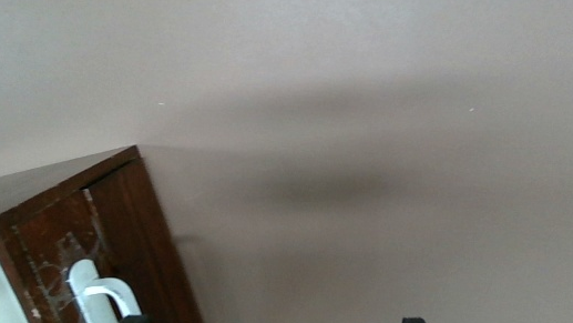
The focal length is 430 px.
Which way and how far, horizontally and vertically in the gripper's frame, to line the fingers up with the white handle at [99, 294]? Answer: In the end effector's frame, pointing the fingers straight at the white handle at [99, 294] calls for a shift of 0.160 m left and 0.089 m down.
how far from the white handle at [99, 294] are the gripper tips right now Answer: The gap between the jaw tips and the white handle at [99, 294] is about 0.262 m.
